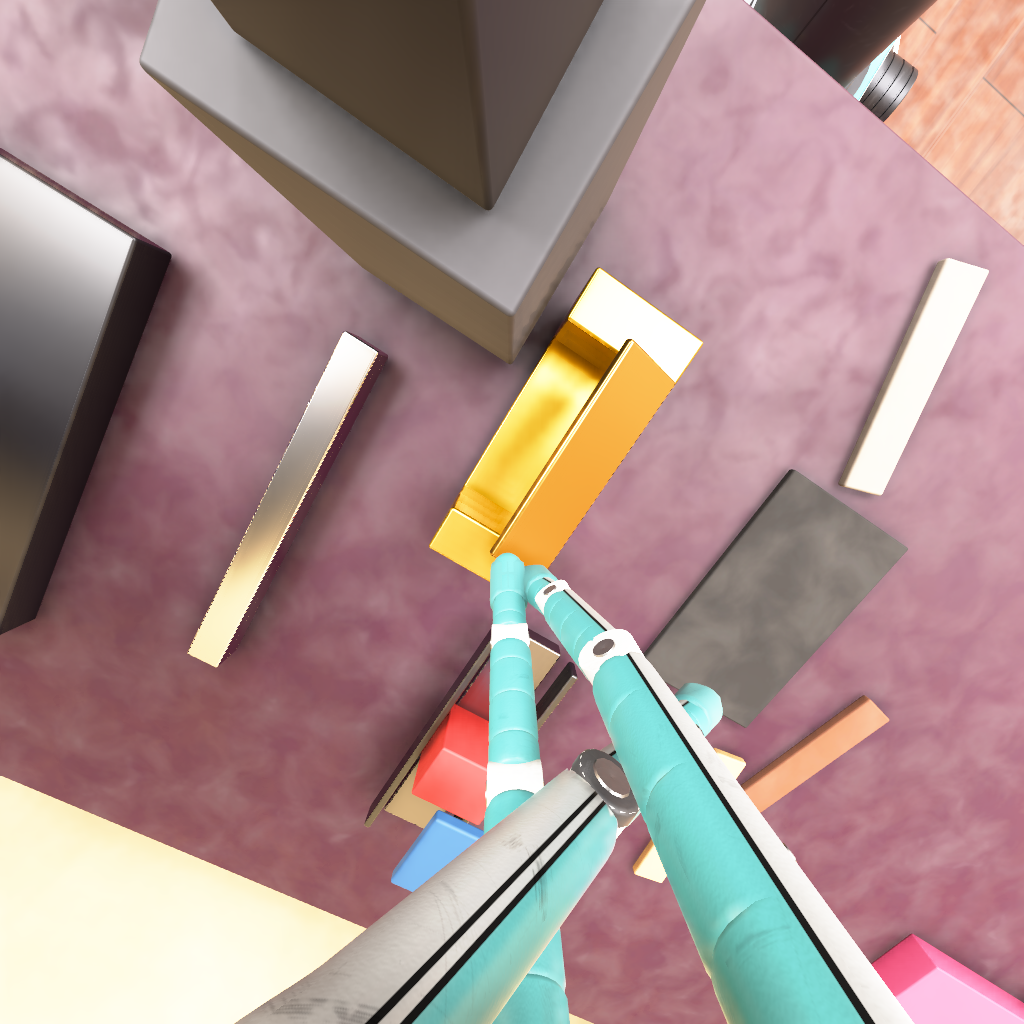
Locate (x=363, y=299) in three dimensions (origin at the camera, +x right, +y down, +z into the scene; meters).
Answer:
(-0.103, -0.147, 0.293)

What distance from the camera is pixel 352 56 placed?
87 millimetres

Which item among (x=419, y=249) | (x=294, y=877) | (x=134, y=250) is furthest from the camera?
(x=294, y=877)

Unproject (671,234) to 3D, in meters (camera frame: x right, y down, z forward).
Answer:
(0.107, -0.186, 0.283)

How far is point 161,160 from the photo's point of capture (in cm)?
27.2

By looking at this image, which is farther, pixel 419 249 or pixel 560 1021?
pixel 419 249

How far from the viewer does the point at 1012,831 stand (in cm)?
41.7

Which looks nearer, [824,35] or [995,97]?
[824,35]

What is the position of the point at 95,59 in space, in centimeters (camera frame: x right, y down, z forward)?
(-25.4, -27.6, 25.8)

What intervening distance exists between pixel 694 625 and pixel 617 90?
1.105 feet

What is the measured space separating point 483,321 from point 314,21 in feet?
0.317

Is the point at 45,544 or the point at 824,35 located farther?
the point at 824,35

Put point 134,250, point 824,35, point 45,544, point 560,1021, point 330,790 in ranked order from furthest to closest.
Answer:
point 824,35
point 330,790
point 45,544
point 134,250
point 560,1021

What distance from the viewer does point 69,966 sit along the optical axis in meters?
0.460

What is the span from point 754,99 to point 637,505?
0.267 metres

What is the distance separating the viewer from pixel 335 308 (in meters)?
0.294

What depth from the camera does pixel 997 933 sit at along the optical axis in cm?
45.3

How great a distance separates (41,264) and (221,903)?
0.751m

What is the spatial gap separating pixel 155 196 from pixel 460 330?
0.216 meters

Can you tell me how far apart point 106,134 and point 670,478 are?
0.438m

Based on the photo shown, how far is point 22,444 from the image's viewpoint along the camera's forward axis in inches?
11.31

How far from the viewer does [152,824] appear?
0.410 m

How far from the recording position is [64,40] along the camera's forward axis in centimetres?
25.6
